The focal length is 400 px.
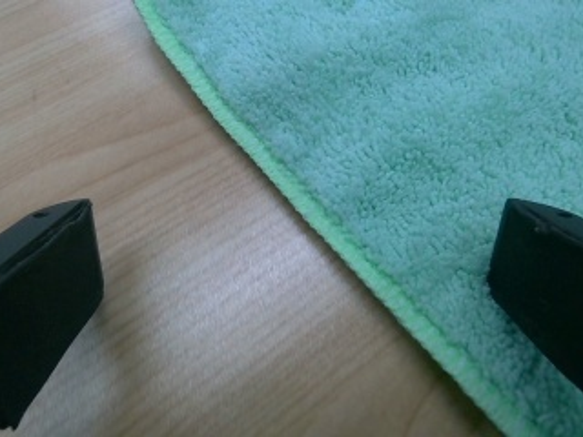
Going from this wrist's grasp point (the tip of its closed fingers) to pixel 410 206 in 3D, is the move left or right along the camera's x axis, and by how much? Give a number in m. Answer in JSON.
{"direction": "right", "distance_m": 0.033}

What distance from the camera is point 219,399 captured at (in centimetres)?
8.8

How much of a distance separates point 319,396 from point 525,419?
40 mm

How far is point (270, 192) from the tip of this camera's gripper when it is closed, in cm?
0.5

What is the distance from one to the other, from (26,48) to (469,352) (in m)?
0.160

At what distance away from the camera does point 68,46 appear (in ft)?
0.422

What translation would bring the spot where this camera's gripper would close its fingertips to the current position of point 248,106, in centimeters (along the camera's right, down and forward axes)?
(-1.2, -2.9, 1.1)

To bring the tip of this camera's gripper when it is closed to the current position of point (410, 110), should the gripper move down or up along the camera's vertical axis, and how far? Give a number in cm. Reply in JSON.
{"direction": "up", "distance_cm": 2.8}

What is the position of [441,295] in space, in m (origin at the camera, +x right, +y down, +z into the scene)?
(0.034, 0.018, 0.092)

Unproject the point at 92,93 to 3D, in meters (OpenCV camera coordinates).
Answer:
(-0.063, -0.039, 0.121)

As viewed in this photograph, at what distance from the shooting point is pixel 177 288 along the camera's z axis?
0.098 metres

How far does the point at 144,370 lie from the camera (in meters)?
0.090

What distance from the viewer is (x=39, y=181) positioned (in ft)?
0.356

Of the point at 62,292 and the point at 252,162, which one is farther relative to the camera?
the point at 252,162

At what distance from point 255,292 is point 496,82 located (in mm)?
97

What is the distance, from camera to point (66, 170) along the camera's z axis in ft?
0.362

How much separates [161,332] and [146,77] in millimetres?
80

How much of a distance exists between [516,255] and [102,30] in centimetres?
14.1

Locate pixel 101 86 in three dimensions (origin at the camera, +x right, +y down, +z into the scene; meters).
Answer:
(-0.061, -0.042, 0.122)

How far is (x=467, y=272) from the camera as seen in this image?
89mm

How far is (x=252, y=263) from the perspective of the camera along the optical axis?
101 mm

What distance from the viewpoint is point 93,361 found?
0.091 m

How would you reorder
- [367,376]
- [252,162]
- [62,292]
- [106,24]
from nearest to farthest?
[62,292] < [367,376] < [252,162] < [106,24]

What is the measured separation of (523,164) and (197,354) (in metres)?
0.092

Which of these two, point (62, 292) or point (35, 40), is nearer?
point (62, 292)

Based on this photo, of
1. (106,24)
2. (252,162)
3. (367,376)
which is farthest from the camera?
(106,24)
